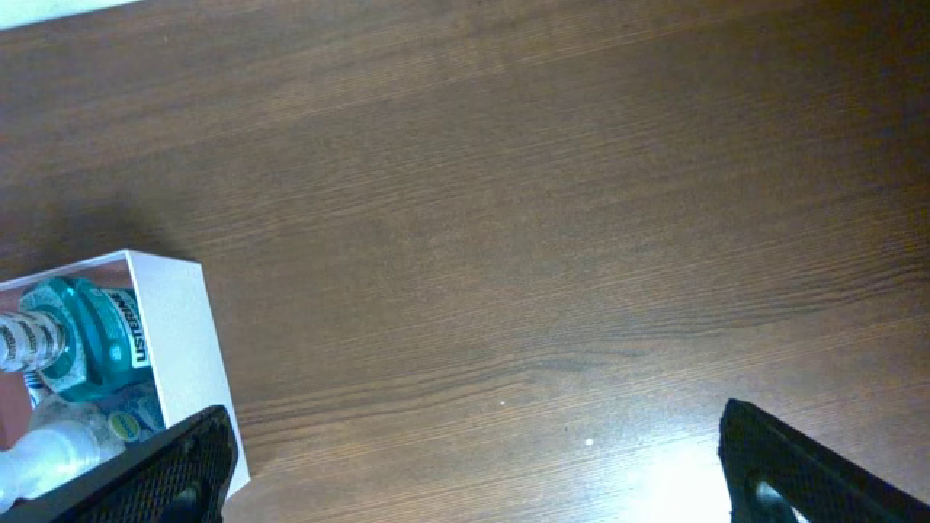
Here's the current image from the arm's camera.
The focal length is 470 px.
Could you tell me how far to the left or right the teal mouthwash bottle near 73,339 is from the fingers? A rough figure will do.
Left by 23 cm
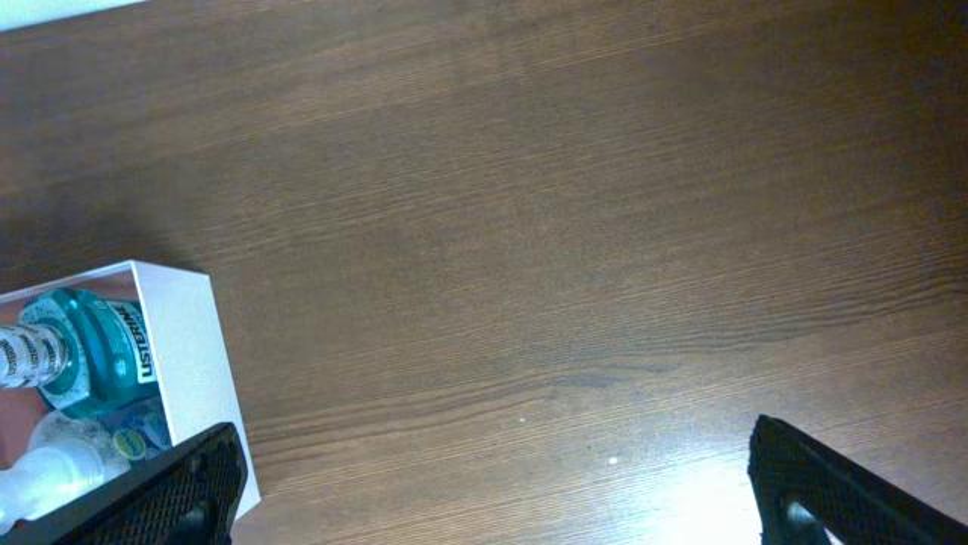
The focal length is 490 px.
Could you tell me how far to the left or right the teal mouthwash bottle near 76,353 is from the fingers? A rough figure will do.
Left by 23 cm
